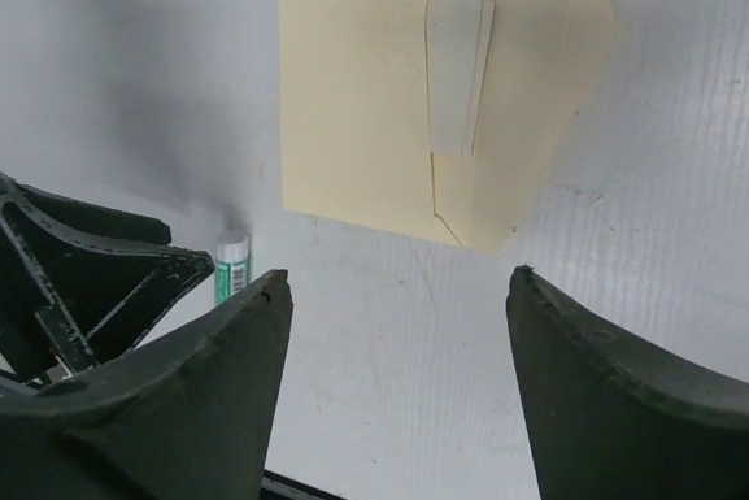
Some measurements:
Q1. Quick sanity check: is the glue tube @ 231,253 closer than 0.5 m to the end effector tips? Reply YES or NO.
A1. YES

